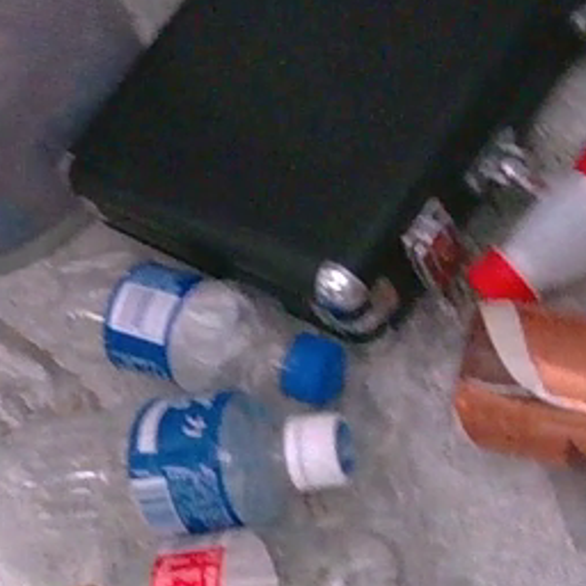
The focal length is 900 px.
Q1. Measuring in pixels up from the bottom edge of the photo, is the red cap @ (x=491, y=273) at a lesser height than the white cap @ (x=319, y=438)?
1. no 2. yes
A1. 1

Q2. If the image were mirrored left-to-right, which side would the white cap @ (x=319, y=438) be on relative to the red cap @ (x=491, y=273), right or left?
1. left 2. right
A2. 2

Q3. To tow the red cap @ (x=491, y=273) closer to the centre of the photo, which side of it should the rope be tied to, left or right?
1. right 2. left
A3. 2

